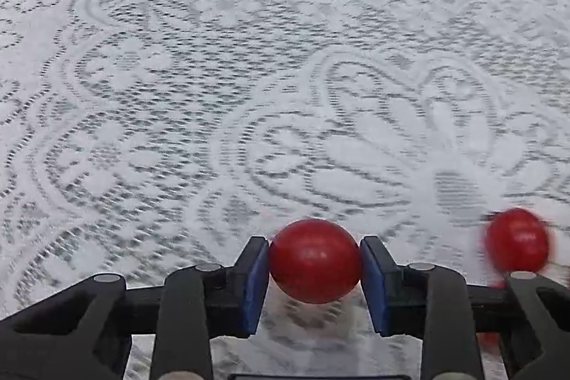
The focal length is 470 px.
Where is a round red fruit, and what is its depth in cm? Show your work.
Pixel: (315, 251)
Endpoints: (315, 218), (315, 304)
Apparent size = 304 − 218 = 86 px
True size ≈ 2.8 cm
Depth = focal length × true size / apparent size = 470 × 2.8 / 86 = 15.3 cm
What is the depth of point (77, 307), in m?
0.084
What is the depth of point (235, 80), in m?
0.264
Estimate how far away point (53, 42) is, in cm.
26.3
